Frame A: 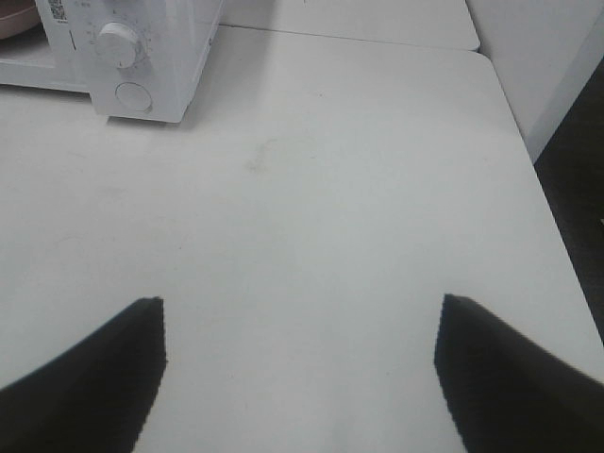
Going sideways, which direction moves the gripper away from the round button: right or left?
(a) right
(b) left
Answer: a
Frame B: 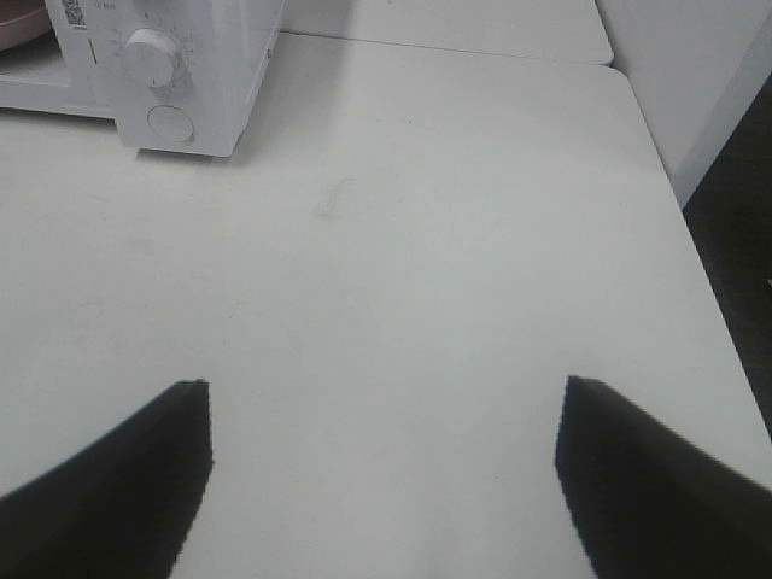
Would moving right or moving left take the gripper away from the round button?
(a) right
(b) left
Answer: a
